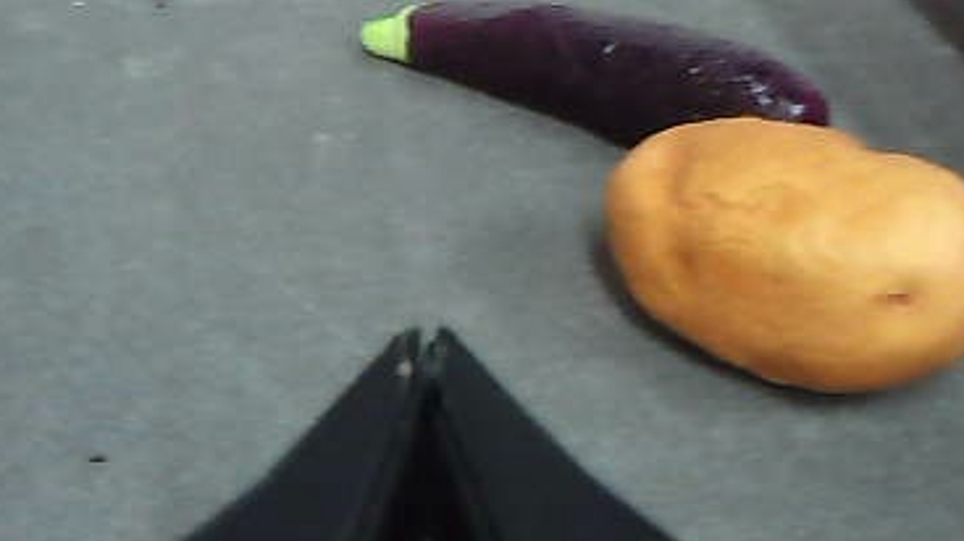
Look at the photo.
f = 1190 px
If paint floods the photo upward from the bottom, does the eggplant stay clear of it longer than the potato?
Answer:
yes
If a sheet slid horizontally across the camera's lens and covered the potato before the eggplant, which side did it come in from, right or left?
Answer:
right
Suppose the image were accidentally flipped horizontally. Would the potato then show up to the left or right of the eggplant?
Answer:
left
